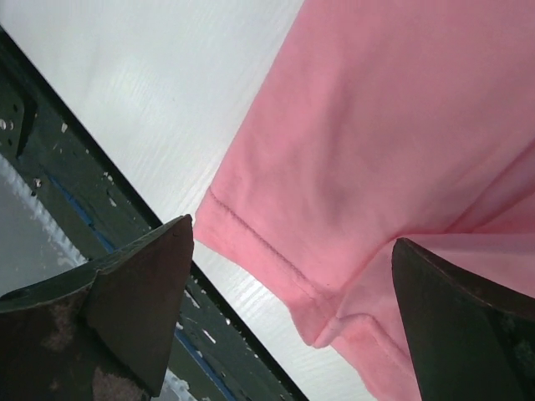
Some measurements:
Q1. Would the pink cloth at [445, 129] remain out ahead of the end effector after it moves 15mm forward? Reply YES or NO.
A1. YES

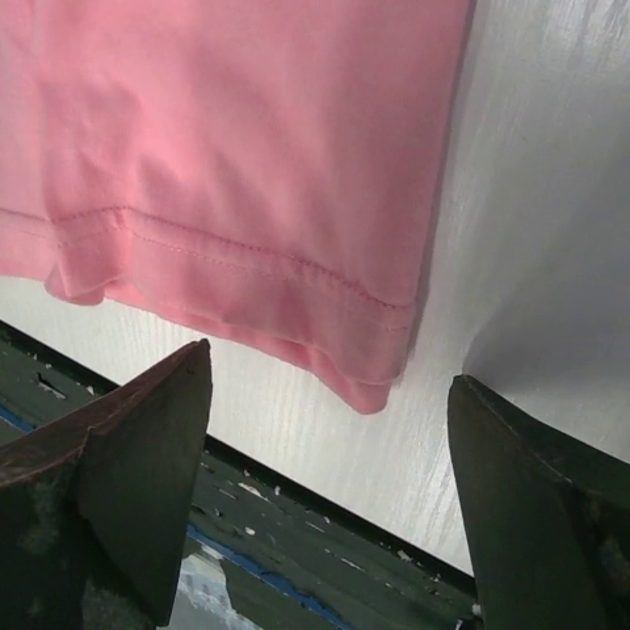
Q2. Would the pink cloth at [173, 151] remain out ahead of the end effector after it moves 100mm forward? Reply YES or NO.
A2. NO

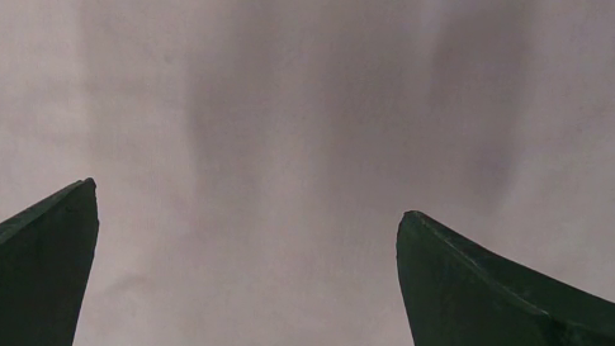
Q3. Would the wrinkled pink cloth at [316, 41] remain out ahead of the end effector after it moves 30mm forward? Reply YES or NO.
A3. YES

